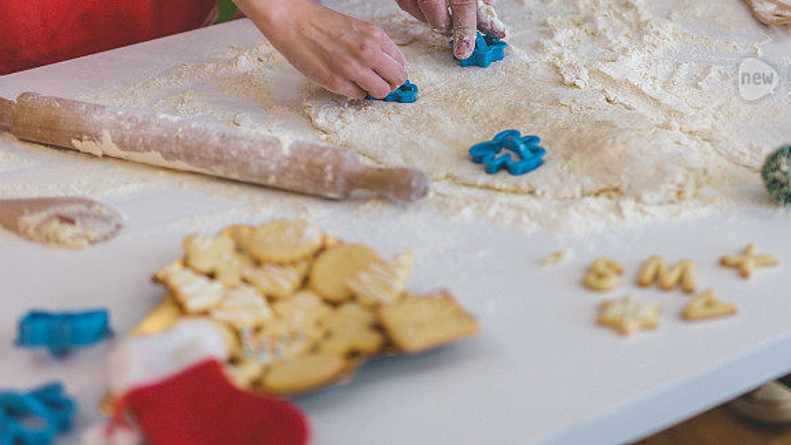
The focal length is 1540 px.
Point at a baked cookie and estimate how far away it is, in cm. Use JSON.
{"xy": [426, 322], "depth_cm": 104.2}
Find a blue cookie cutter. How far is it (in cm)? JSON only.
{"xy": [62, 330], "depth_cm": 105.0}
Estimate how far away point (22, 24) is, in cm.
149.9
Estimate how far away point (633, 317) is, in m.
1.062
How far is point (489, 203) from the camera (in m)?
1.187
